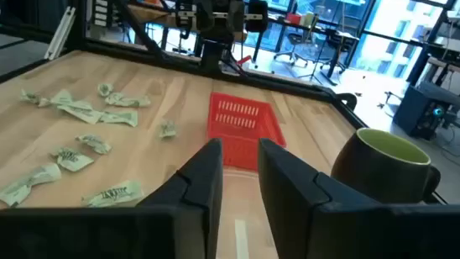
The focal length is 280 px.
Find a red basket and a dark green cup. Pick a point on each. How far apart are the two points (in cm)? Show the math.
Red basket: at (243, 121), depth ≈ 51.5 cm
Dark green cup: at (383, 166), depth ≈ 30.7 cm
Difference in the image plane ≈ 14.6 cm
Depth difference = 51.5 - 30.7 = 20.8 cm
Distance = √(difference in the image plane² + depth difference²) = √(14.6² + 20.8²) = 25.4 cm
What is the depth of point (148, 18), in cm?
163.7
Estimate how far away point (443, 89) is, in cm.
314.3
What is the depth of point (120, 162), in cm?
35.6
